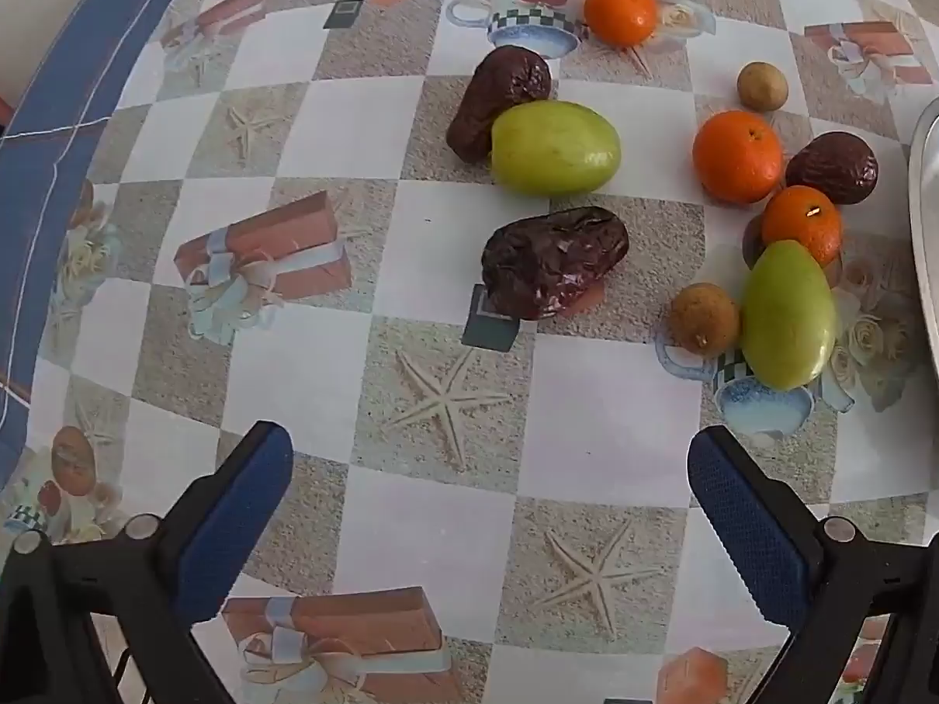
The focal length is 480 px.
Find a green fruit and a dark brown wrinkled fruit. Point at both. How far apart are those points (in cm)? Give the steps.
Green fruit: at (549, 147), depth ≈ 17.0 cm
Dark brown wrinkled fruit: at (837, 164), depth ≈ 16.2 cm
Offset across the image ≈ 13.0 cm
Depth offset = 17.0 - 16.2 = 0.8 cm
Distance = sqrt(offset across the image^2 + depth offset^2) = sqrt(13.0^2 + 0.8^2) = 13.0 cm
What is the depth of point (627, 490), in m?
0.165
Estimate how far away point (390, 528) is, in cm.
17.0
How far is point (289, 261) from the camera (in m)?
0.208
